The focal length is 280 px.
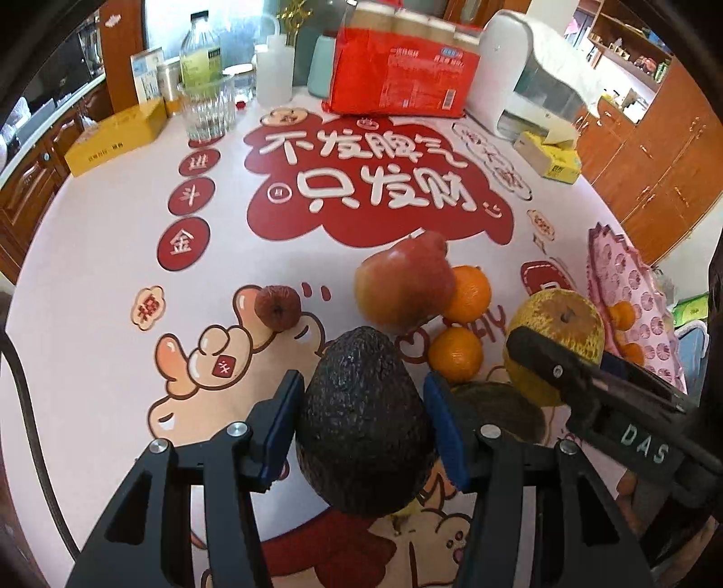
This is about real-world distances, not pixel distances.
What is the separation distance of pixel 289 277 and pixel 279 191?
0.105 m

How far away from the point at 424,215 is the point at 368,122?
213mm

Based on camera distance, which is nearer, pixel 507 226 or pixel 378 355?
pixel 378 355

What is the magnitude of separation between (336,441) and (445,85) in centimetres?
52.6

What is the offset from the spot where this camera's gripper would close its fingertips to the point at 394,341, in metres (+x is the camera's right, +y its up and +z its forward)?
(0.026, 0.009, 0.071)

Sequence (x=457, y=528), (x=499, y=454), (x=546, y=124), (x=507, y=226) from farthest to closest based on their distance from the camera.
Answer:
(x=546, y=124) > (x=507, y=226) > (x=457, y=528) > (x=499, y=454)

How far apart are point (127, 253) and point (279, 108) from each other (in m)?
0.321

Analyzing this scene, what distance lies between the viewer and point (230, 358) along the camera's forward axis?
0.572ft

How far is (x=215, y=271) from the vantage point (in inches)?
7.95

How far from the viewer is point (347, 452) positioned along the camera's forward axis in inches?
3.12

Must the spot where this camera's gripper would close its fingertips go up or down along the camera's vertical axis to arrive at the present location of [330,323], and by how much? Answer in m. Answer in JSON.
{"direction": "up", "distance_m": 0.023}

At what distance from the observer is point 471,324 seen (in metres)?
0.219

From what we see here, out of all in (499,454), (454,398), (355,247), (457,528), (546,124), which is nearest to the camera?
(499,454)

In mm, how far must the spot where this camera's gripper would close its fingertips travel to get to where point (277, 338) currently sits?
81

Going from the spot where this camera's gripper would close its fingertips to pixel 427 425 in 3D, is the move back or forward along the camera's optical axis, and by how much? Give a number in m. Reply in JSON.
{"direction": "back", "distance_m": 0.036}

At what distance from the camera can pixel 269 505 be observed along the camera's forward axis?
0.442 feet

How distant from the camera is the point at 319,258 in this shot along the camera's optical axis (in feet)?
0.734

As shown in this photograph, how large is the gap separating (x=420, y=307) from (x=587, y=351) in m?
0.102

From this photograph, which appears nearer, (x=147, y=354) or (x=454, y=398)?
(x=454, y=398)

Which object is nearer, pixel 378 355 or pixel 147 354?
pixel 378 355

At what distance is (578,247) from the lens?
32.1cm

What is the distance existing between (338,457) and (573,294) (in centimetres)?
15.1

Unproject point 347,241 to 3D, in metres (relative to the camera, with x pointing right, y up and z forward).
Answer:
(-0.010, 0.056, 0.236)

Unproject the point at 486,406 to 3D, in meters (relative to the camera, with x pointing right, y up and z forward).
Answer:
(0.083, -0.065, 0.161)

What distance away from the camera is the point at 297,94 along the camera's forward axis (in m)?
0.385

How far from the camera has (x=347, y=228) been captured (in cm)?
24.4

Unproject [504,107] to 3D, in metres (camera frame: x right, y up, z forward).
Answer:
(0.269, 0.372, 0.366)
